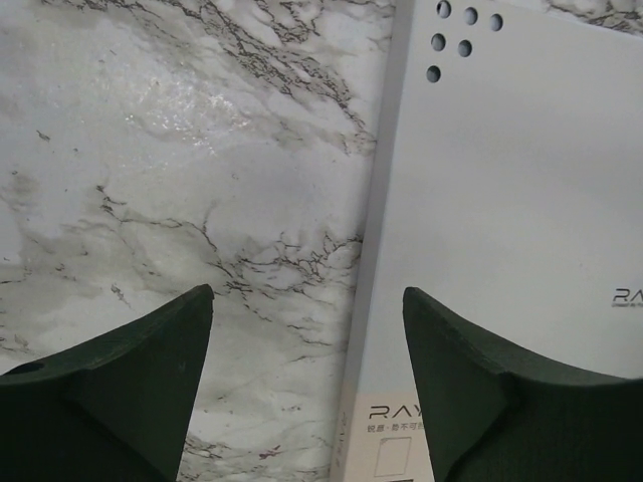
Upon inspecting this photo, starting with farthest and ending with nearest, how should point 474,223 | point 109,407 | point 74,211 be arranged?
point 474,223 > point 74,211 > point 109,407

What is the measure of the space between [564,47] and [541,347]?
18.6 centimetres

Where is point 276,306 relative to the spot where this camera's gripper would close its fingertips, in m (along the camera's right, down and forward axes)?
(-0.021, 0.016, 0.077)

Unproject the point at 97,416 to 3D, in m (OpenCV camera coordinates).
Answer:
(-0.043, 0.032, 0.074)

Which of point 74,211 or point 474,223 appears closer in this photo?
point 74,211

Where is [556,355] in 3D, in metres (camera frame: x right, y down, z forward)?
(0.159, 0.076, 0.268)

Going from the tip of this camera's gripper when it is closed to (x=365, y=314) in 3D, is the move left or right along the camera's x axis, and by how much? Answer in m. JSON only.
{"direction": "right", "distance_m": 0.030}

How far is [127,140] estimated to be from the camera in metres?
0.191

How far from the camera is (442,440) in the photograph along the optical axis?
10.1cm

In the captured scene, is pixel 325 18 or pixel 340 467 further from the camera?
pixel 340 467

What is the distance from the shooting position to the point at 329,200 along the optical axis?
218 millimetres

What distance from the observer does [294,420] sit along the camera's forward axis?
24.5cm

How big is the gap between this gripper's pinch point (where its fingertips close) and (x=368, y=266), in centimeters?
8.3

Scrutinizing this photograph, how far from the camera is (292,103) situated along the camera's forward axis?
202 mm

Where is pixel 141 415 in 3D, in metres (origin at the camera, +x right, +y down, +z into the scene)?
(-0.043, 0.039, 0.091)

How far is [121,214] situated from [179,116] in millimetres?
57

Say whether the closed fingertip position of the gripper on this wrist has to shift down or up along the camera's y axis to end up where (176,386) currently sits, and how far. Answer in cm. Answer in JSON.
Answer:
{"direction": "down", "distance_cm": 2.1}

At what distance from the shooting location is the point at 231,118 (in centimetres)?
19.8

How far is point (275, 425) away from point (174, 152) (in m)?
0.171

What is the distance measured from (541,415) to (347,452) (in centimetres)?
21.1

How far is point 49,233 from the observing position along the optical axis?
19.4 cm

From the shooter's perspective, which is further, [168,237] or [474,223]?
[474,223]

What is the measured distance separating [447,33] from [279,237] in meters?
0.136

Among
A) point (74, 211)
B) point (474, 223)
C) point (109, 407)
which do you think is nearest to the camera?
point (109, 407)

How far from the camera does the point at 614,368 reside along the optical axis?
28.3cm

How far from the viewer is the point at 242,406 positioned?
23.6 cm

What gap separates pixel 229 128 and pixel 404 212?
10.2 cm
